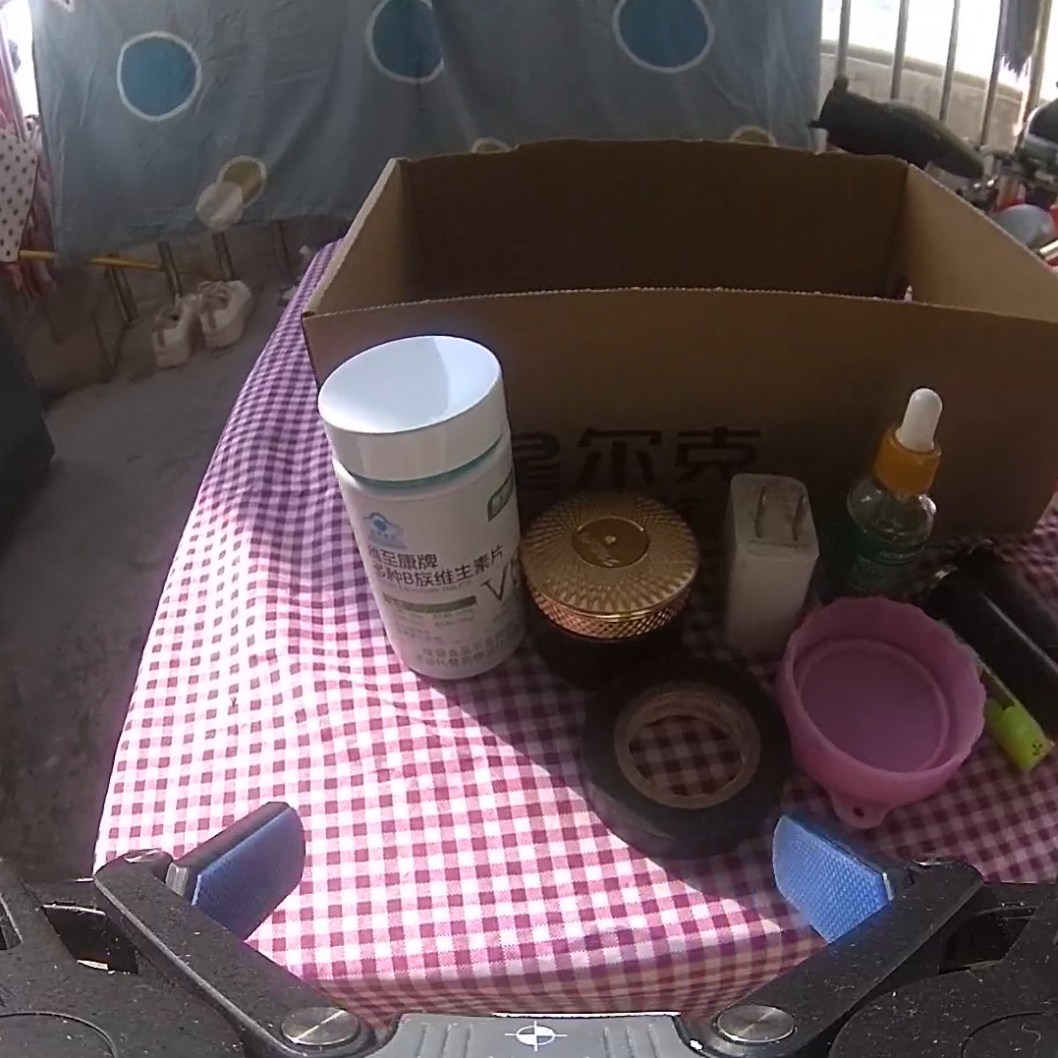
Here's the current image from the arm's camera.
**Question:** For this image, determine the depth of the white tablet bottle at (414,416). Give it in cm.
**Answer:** 16.8 cm.

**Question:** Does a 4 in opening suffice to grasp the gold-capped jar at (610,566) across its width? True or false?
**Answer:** True.

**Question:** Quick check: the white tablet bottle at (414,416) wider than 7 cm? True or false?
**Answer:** False.

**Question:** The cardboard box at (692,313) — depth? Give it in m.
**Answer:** 0.206 m.

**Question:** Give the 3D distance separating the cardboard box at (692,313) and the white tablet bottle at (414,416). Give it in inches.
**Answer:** 3.8 in.

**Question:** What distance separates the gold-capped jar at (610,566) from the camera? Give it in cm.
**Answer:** 21.9 cm.

